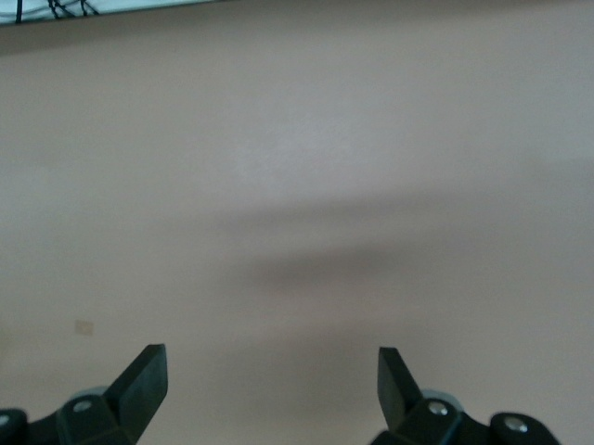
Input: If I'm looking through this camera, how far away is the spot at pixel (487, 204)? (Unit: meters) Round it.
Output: 0.53
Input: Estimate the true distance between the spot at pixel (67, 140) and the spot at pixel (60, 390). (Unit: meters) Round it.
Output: 0.41
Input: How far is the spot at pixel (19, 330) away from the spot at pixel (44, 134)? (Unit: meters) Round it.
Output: 0.32
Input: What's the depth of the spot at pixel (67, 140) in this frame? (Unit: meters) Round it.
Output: 0.54
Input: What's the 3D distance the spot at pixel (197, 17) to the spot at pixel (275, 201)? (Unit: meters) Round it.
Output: 0.29
